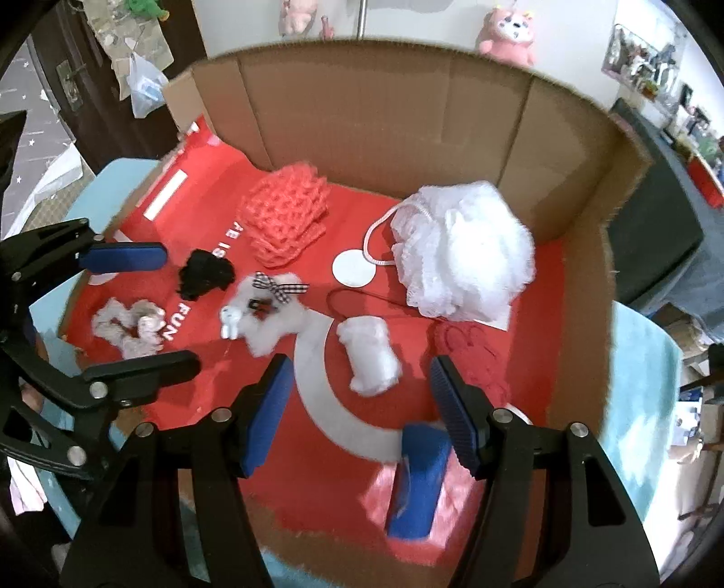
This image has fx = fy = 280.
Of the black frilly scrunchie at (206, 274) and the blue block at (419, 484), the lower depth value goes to the blue block.
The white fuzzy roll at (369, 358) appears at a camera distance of 15.3 cm.
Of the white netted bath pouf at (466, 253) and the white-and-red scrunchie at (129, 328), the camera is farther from the white-and-red scrunchie.
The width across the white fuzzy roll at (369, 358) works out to 2.6 cm.
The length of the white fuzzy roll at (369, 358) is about 4.7 cm.
